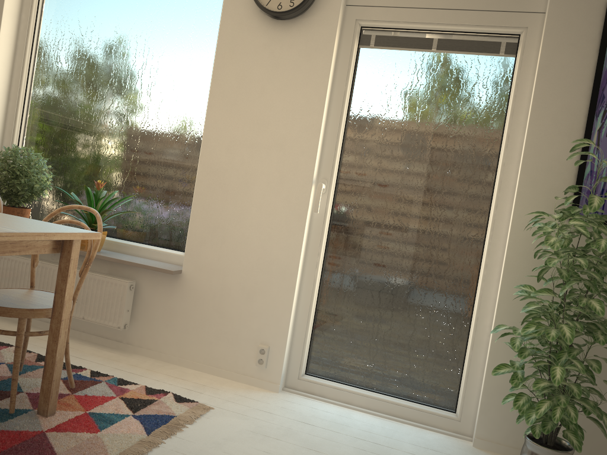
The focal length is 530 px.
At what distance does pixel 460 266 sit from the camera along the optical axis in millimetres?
2615

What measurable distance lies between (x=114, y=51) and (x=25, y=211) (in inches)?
44.9

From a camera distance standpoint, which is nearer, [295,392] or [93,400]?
[93,400]

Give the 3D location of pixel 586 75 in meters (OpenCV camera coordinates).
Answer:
(1.27, -0.66, 2.36)

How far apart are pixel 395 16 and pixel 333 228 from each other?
1140 millimetres

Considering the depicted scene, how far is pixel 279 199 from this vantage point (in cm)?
278

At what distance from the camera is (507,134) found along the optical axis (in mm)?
2536

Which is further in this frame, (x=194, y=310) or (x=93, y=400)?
(x=194, y=310)

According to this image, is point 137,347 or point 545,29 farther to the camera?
point 137,347

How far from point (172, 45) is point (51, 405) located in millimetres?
2125

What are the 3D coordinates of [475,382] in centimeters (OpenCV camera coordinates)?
(83, 77, 255)

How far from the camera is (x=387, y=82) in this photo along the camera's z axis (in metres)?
2.74

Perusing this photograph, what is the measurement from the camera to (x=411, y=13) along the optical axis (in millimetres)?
2676

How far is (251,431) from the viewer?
225cm

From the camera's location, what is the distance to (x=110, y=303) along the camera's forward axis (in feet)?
9.71

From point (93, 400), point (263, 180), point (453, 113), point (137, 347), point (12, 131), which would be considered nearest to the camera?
point (93, 400)

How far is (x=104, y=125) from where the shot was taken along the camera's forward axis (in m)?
3.32

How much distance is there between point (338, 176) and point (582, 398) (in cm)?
150

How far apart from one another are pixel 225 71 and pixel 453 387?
80.5 inches

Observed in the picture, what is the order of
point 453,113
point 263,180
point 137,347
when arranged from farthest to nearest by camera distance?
point 137,347
point 263,180
point 453,113

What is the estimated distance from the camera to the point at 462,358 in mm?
2606

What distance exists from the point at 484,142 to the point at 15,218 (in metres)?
2.13

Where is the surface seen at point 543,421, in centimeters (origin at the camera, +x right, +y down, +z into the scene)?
(90, 75, 198)
